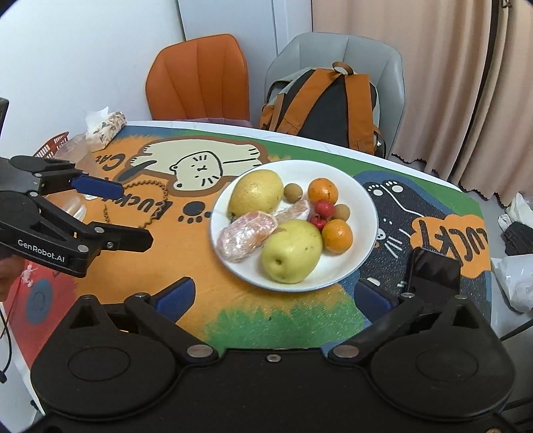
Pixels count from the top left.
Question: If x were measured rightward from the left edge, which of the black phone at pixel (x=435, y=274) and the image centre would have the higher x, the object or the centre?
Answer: the object

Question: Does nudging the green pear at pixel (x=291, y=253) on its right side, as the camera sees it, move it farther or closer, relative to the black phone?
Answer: farther

